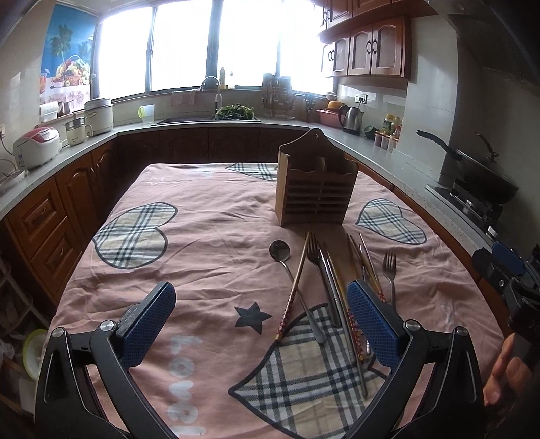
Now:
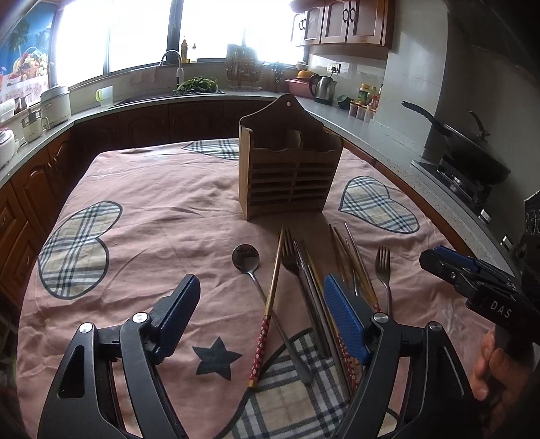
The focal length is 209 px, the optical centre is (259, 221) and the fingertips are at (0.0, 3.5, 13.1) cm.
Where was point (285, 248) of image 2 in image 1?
[310, 247]
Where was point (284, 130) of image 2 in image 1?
[313, 157]
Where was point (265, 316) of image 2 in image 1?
[292, 291]
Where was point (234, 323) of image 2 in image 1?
[267, 293]
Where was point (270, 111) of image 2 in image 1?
[302, 142]
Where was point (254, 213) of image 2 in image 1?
[287, 220]
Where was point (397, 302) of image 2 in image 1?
[399, 294]
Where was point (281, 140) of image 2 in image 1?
[311, 164]
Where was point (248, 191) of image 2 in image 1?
[284, 203]
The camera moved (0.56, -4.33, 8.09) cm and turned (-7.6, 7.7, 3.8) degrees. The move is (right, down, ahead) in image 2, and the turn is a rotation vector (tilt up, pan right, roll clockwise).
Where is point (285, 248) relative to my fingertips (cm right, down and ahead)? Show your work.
In image 1: (310, 247)
Lens distortion: small
Corrected for the turn = (310, 247) rotated by (7.6, -7.7, -3.8) degrees = (281, 216)
Parallax in y = 216 - 248 = -32 px
Pixels from centre = 216 - 221 = -5 px
Depth = (focal length * move down - pixels from centre * move ahead) / parallax = (209 * (-4.33) - (-5) * 8.09) / (-32) = (-904.97 - (-40.45)) / (-32) = -864.52 / (-32) = 27.0 cm
Right of the camera = (x - centre x) * depth / focal length = (285 - 259) * 27.0 / 209 = 3.4 cm
Down from the camera = (y - centre y) * depth / focal length = (248 - 221) * 27.0 / 209 = 3.5 cm
From the fingertips = (right, down, depth) - fingertips = (3.4, 3.5, 27.0) - (0.0, 3.5, 13.1) = (3.4, 0.0, 13.9) cm
Between the fingers? no
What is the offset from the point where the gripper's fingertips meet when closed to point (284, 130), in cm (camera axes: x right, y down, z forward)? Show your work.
In image 1: (313, 157)
Lens distortion: small
Corrected for the turn = (313, 157) rotated by (7.6, -7.7, -3.8) degrees = (280, 125)
Parallax in y = 125 - 130 = -5 px, too small to triangulate
Depth ≈ 29.8 cm
Right of the camera ≈ 3.7 cm
Down from the camera ≈ -13.9 cm
From the fingertips = (right, down, depth) - fingertips = (3.7, -13.9, 29.8) - (0.0, 3.5, 13.1) = (3.7, -17.4, 16.7) cm
Between the fingers? no
